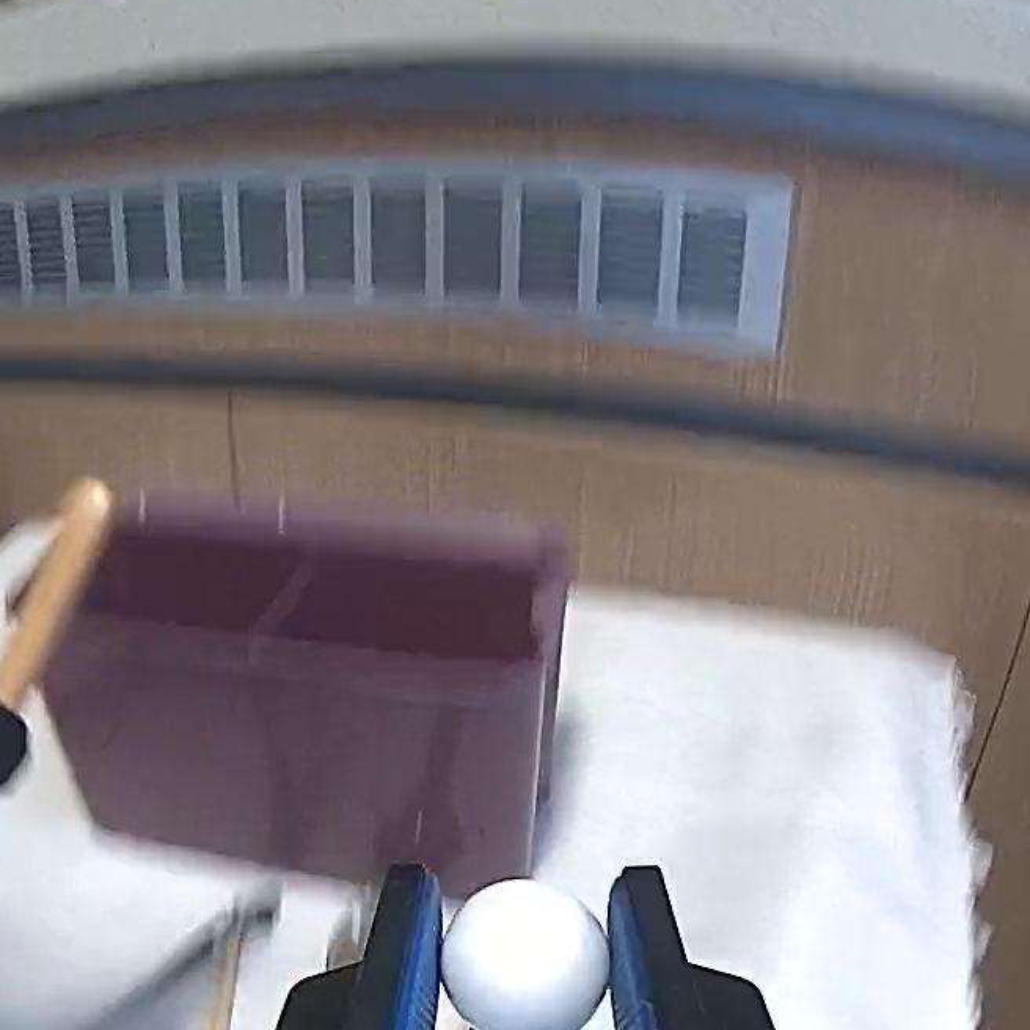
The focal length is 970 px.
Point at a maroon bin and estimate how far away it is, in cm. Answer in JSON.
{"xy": [313, 691], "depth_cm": 28.3}
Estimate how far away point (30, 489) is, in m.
0.58
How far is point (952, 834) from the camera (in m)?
0.35
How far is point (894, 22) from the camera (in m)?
0.31
